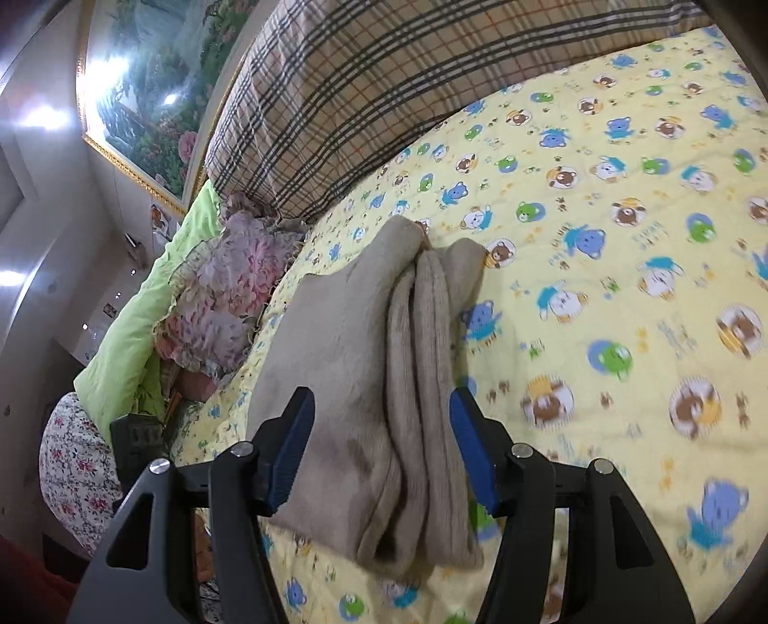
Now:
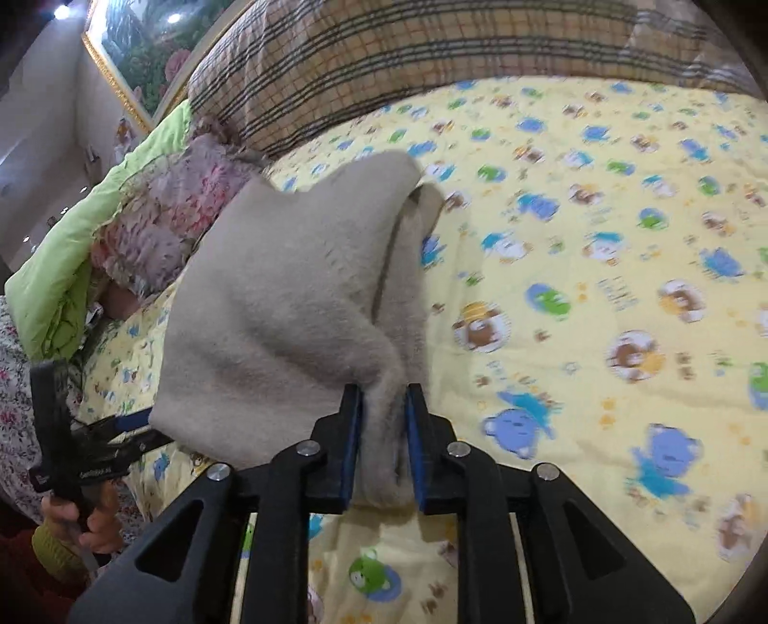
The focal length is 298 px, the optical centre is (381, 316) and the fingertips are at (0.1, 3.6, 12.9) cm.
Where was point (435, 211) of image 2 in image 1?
[475, 273]
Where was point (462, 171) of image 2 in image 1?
[500, 214]
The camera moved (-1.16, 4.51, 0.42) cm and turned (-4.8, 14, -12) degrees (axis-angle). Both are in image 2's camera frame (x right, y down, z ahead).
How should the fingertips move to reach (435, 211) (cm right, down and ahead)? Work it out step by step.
Match in image 1: (475, 273)
Lens distortion: too large to triangulate
Estimated depth ~ 23.6 cm
Right of the camera ~ 4.5 cm
Down from the camera ~ -8.8 cm
From the fingertips = (right, down, depth) - fingertips = (4.5, -8.8, 23.6) - (0.1, 3.6, 12.9) = (4.4, -12.4, 10.7) cm
Would the fingertips close on that exact spot? no
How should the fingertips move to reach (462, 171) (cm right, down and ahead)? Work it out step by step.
Match in image 1: (500, 214)
Lens distortion: too large to triangulate
Estimated depth ~ 26.0 cm
Right of the camera ~ 8.0 cm
Down from the camera ~ -14.3 cm
From the fingertips = (right, down, depth) - fingertips = (8.0, -14.3, 26.0) - (0.1, 3.6, 12.9) = (7.9, -17.9, 13.1) cm
Would the fingertips close on that exact spot? no
